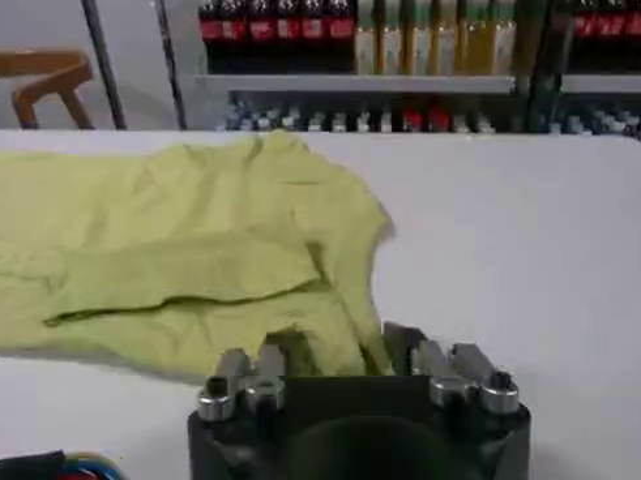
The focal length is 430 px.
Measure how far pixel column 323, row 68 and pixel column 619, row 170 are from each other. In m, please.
0.942 metres.
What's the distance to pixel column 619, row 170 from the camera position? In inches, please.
16.8 inches.
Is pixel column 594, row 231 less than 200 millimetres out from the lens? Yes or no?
No.
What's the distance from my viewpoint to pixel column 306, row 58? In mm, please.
1235 millimetres.
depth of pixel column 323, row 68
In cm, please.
122.1 centimetres.
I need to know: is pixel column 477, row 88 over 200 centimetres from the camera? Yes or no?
No.
